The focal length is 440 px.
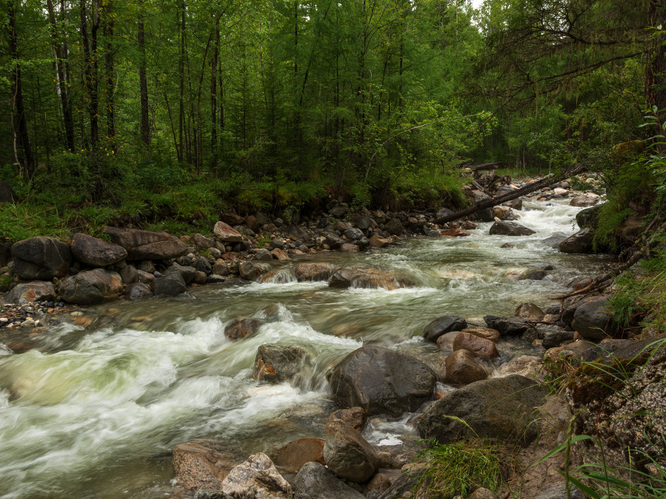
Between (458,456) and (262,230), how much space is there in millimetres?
13064

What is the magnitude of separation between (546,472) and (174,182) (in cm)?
1444

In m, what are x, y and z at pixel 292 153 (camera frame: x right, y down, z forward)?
(-1.57, -3.71, 17.04)

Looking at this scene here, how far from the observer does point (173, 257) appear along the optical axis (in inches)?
464

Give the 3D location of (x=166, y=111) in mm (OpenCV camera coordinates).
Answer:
(-9181, -7614, 24309)

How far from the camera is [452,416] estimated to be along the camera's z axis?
12.4ft

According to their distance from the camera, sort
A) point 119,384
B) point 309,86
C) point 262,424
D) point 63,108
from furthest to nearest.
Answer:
point 309,86
point 63,108
point 119,384
point 262,424

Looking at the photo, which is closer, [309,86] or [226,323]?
[226,323]

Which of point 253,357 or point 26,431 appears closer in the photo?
point 26,431

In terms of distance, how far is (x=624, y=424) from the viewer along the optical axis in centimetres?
229

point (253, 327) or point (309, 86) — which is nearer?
point (253, 327)

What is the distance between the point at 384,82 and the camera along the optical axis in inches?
756

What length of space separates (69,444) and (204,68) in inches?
577

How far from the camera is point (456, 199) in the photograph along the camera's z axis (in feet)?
75.1

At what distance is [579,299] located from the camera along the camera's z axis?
23.4 feet

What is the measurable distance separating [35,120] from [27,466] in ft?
42.5

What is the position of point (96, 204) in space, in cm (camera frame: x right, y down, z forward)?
(-651, -125, 1210)

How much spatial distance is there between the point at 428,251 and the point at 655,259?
31.6 feet

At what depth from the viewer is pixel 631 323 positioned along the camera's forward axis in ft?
17.7

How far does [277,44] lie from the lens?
17.2 m

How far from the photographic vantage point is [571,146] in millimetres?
9915

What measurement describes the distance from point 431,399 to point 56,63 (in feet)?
45.8

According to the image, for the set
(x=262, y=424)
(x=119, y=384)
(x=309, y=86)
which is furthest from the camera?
(x=309, y=86)
